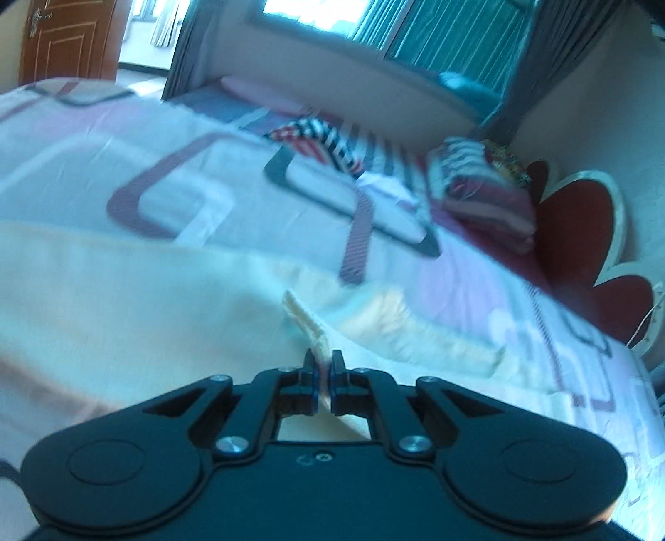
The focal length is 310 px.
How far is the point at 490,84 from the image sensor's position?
1773mm

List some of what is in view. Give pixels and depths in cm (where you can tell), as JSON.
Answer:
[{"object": "wooden door", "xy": [66, 45]}, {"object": "striped garment", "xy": [324, 141], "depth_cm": 80.8}, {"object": "cream knit sweater", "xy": [124, 299], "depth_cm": 18.2}, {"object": "patterned bedsheet", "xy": [187, 174], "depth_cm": 29.9}]

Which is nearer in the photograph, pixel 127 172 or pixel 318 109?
pixel 127 172

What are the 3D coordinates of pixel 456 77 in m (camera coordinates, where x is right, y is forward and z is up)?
(0.969, 1.780, 1.520)

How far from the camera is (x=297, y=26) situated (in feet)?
4.44

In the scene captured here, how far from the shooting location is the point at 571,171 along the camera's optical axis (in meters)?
1.23

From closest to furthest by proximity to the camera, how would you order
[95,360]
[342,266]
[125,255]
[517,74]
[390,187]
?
[95,360] → [125,255] → [342,266] → [390,187] → [517,74]

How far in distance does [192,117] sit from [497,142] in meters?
1.80

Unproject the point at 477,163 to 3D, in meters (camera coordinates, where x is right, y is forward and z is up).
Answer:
(0.713, 1.252, 0.556)

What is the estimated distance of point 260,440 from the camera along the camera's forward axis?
0.205ft

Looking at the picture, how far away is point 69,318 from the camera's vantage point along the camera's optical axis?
0.15m

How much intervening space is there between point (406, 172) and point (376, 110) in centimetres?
55.2

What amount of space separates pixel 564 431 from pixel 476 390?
0.21m

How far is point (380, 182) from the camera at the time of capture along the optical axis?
3.527ft

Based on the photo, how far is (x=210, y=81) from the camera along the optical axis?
60.21 inches

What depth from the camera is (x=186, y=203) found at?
27.1 centimetres

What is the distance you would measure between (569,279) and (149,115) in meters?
1.55
